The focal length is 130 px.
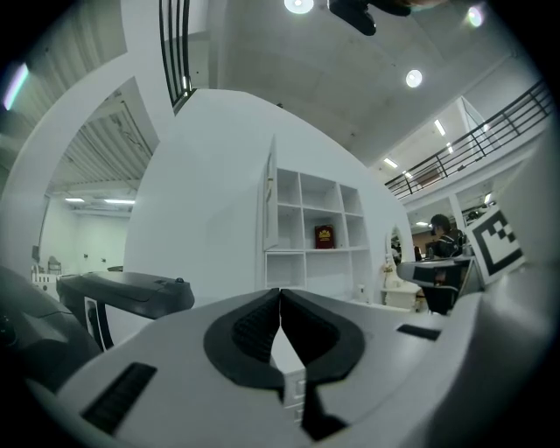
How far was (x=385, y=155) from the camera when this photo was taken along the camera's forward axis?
4942 mm

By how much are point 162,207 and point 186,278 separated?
2.046 feet

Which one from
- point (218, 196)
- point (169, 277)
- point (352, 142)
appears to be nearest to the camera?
point (169, 277)

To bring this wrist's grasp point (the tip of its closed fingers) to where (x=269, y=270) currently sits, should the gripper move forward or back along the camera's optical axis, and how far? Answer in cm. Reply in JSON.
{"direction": "forward", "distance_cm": 89.8}

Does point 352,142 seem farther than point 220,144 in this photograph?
Yes

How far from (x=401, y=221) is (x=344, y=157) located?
157.3 cm

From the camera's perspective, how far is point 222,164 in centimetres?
116.3

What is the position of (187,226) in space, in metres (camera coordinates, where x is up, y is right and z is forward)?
(-0.020, -0.727, 0.930)

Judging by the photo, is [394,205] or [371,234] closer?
[371,234]

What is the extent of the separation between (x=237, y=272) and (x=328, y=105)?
5.656m

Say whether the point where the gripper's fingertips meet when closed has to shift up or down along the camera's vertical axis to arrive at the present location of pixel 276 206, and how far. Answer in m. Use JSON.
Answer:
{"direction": "up", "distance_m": 0.130}

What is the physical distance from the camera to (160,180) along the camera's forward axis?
3.082 ft

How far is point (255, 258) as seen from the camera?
102.6 cm

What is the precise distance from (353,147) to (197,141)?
6218 millimetres

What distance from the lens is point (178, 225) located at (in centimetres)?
90.6

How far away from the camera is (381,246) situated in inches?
60.40

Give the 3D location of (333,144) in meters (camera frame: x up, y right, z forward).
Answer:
(1.241, 0.858, 1.811)

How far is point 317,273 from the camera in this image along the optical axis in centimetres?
113.2

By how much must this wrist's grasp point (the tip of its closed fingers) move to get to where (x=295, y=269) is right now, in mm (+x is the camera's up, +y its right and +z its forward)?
(-309, 118, 886)

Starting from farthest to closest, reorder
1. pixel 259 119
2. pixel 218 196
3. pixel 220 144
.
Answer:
pixel 259 119 → pixel 220 144 → pixel 218 196

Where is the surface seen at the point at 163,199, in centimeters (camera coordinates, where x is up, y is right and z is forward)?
(20.4, -99.5, 91.2)

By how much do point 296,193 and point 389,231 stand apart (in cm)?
161.9

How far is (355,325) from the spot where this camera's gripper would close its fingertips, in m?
0.066

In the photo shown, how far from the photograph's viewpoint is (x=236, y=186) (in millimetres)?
1143

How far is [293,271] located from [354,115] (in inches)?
233.99

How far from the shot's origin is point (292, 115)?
1.733 meters

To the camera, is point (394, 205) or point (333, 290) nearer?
point (333, 290)
